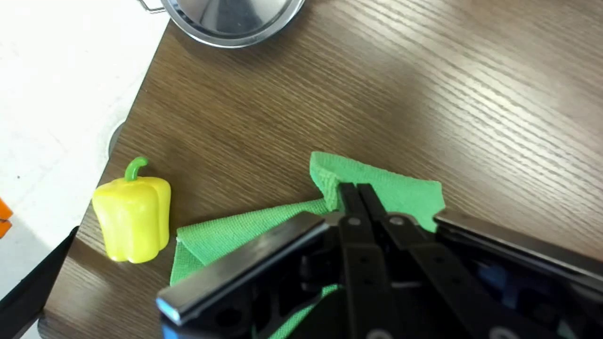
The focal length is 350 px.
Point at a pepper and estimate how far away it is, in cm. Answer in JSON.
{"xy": [133, 220], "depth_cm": 23.3}
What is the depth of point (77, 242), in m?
0.28
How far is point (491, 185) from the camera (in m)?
0.24
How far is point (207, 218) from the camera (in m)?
0.27
